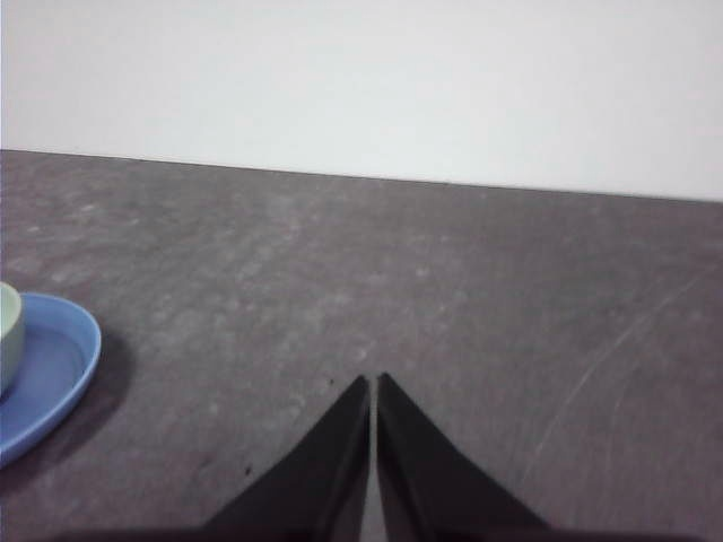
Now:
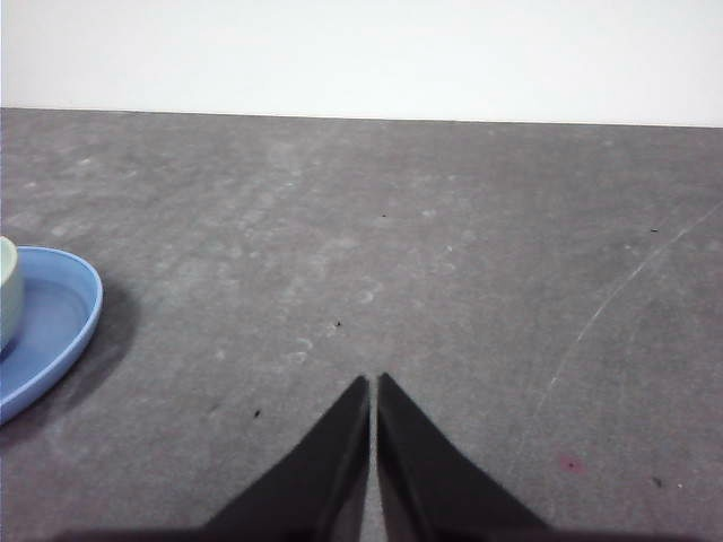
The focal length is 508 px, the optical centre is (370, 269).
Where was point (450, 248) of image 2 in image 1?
[442, 309]
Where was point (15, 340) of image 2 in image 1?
[12, 387]
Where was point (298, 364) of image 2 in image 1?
[291, 421]
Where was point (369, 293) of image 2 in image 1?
[363, 350]
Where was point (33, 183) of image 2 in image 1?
[35, 227]
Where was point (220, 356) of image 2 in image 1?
[213, 410]
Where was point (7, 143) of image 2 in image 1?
[10, 186]
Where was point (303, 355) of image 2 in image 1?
[295, 412]
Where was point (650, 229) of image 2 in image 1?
[634, 297]
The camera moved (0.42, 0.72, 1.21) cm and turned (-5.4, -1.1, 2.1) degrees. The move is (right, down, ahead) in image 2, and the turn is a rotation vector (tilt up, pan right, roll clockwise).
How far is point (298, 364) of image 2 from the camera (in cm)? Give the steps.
Match in image 1: (291, 421)
Lens distortion: small
Without the rotation = (291, 421) rotated by (5.4, 1.1, -2.1) degrees = (307, 372)
Parallax in x = 307 - 298 = 9 px, too small to triangulate
Depth: about 30.3 cm
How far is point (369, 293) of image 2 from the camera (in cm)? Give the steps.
Match in image 1: (363, 350)
Lens distortion: small
Without the rotation = (363, 350) rotated by (5.4, 1.1, -2.1) degrees = (375, 302)
Parallax in y = 302 - 293 = 9 px, too small to triangulate
Depth: about 36.5 cm
